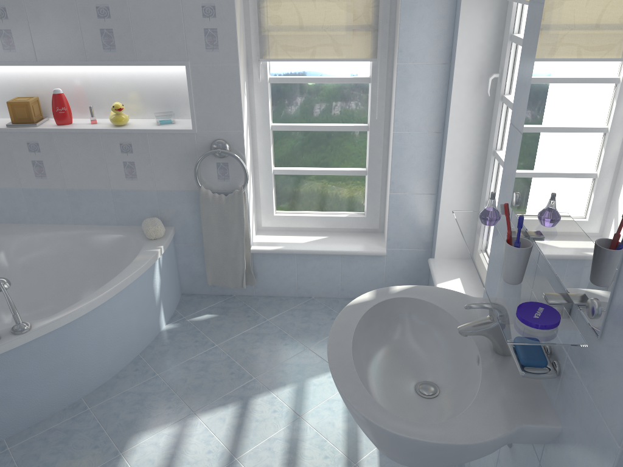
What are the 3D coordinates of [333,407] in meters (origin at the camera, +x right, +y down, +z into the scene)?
(0.10, 0.77, 2.39)

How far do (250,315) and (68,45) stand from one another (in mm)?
1662

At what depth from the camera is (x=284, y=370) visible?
261 centimetres

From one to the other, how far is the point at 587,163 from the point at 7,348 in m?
2.12

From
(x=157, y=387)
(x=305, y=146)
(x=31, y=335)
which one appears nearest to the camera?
(x=31, y=335)

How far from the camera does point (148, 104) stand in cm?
293

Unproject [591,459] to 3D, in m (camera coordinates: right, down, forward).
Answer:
(0.54, 0.44, 1.04)

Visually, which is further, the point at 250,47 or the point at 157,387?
the point at 250,47

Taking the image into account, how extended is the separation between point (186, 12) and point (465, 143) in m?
1.46

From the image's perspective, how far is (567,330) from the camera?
1.06 metres

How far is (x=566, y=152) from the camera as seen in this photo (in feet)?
3.87

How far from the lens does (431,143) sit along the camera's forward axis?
8.96ft

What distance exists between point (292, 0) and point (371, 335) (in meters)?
1.79

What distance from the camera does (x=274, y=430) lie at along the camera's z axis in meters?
2.28

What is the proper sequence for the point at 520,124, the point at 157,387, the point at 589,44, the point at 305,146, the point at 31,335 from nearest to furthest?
1. the point at 589,44
2. the point at 520,124
3. the point at 31,335
4. the point at 157,387
5. the point at 305,146

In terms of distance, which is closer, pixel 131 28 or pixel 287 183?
pixel 131 28

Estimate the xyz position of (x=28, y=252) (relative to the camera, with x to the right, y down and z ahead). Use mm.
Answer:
(-1546, 101, 2945)

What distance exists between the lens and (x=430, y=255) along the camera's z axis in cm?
302

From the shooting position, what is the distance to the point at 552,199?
4.10 feet

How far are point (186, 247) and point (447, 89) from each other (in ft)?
5.41

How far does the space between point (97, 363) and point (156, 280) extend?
0.51 metres

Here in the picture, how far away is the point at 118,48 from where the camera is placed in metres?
2.62

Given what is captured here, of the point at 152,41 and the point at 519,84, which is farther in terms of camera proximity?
the point at 152,41
